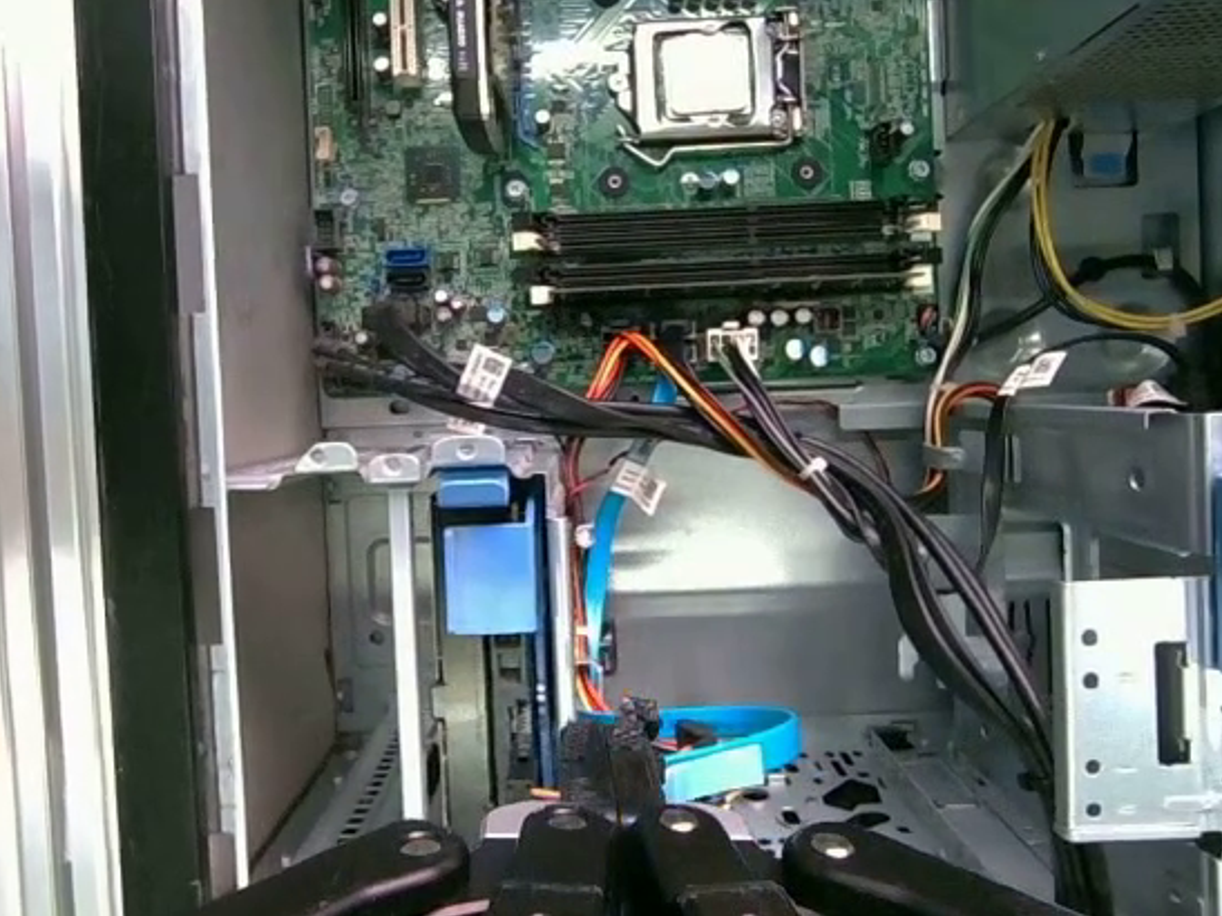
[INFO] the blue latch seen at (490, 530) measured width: 0.9 inches.
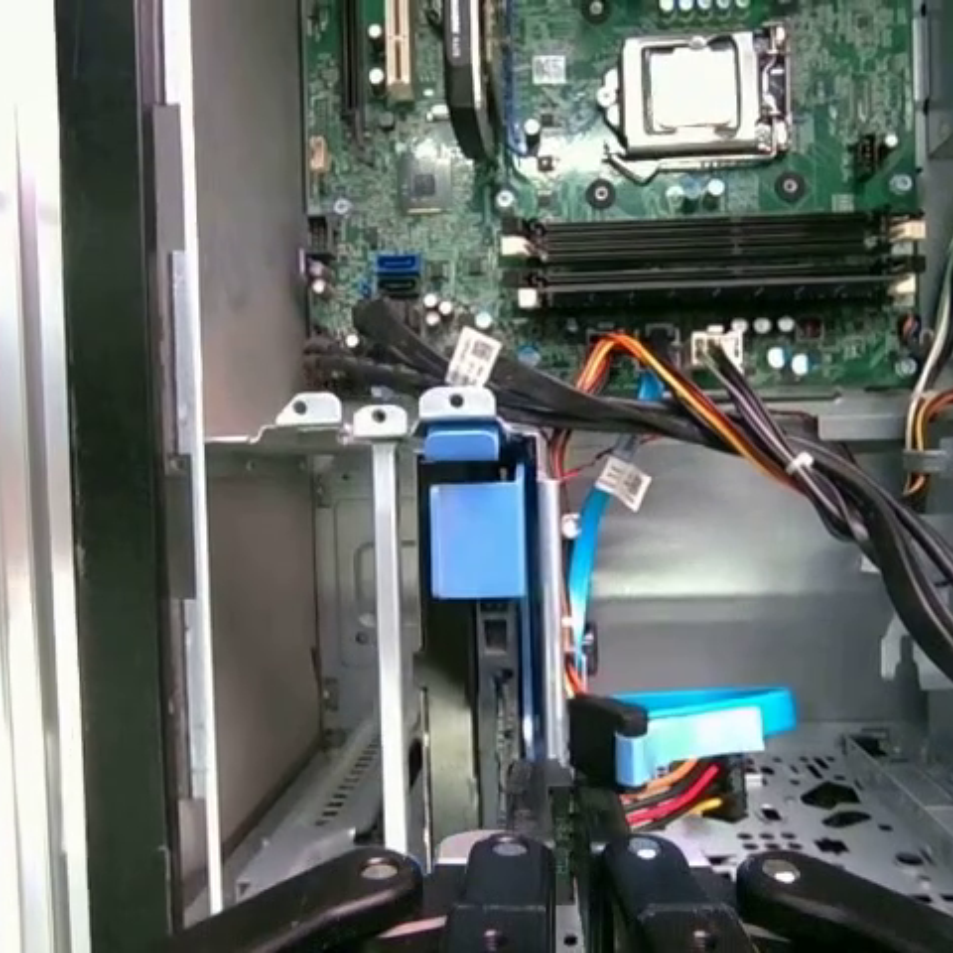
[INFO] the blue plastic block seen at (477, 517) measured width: 0.9 inches.
